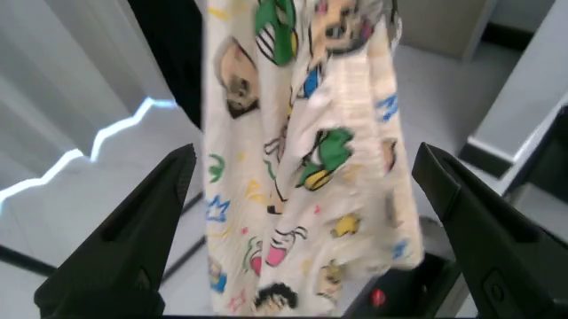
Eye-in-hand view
Point (415, 20) is how far from point (99, 66), in metres? Number only.

1.38

What depth would a depth sensor at the camera report for point (99, 66), in metres? Number only.

1.04

I'd like the distance from the camera to point (519, 39). In metres, please. Number only.

1.29

Find the distance between point (104, 170) and the camera. In metres, please. Number only.

1.11

Is point (540, 89) or point (505, 30) the nearer one?

point (540, 89)

Any idea how far point (540, 89) is from point (418, 16), in metres? Number only.

0.82

